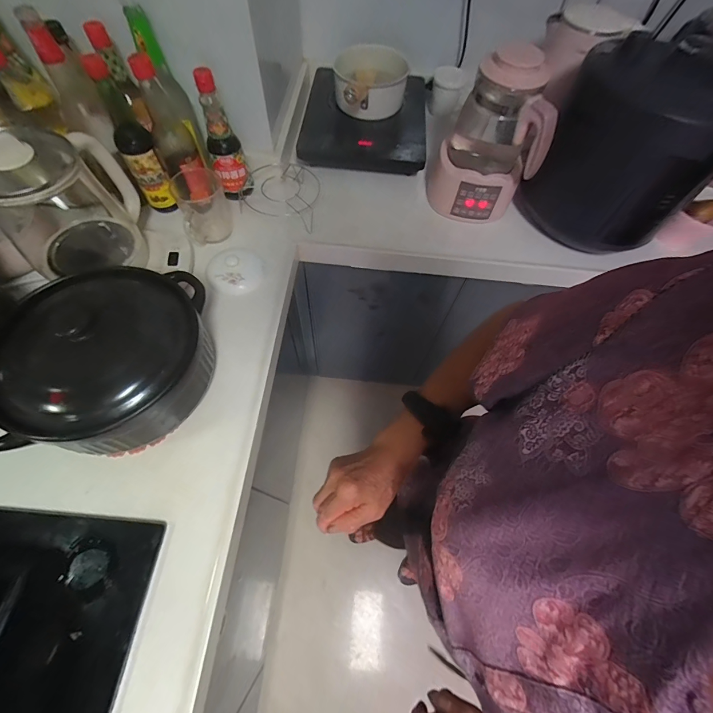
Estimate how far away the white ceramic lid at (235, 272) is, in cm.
62.5
